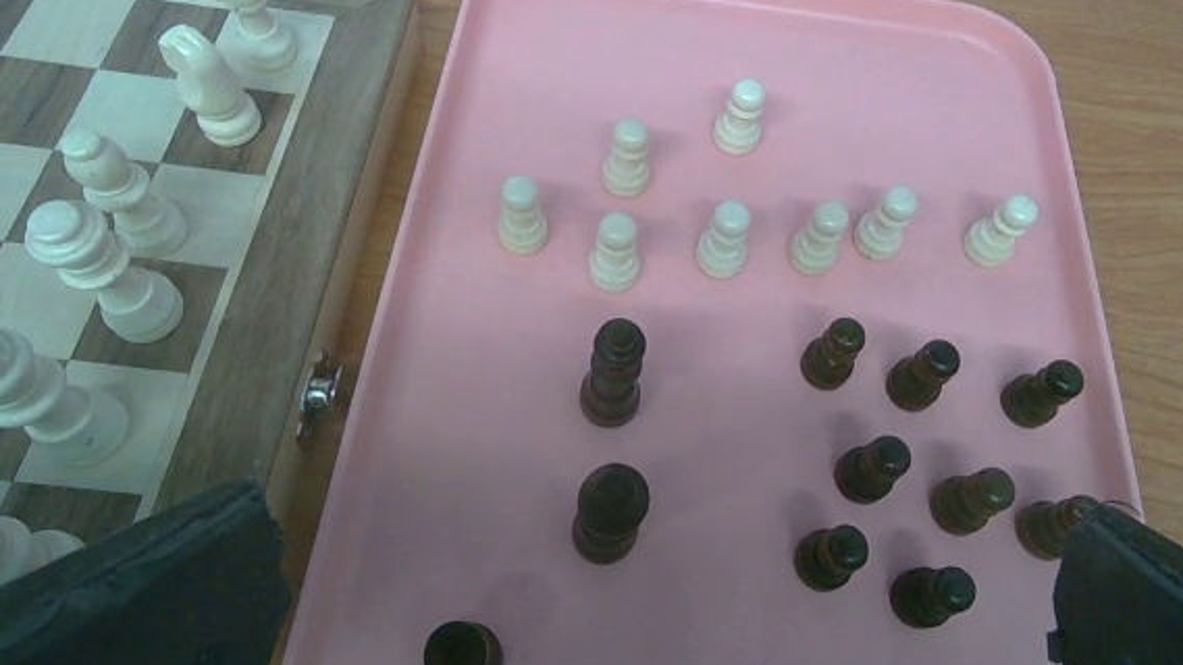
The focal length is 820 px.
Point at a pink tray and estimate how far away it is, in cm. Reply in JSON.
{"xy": [691, 649], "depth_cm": 20.8}
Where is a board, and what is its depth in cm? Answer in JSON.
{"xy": [275, 206], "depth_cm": 23.1}
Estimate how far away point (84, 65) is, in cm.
24.6
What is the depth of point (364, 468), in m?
0.217
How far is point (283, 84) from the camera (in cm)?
25.1
